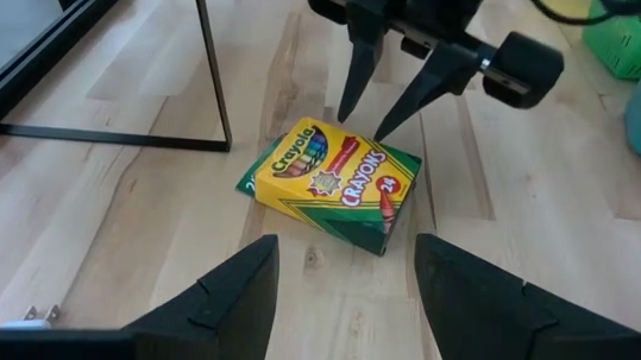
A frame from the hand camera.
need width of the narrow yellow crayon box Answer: around 9.7 centimetres
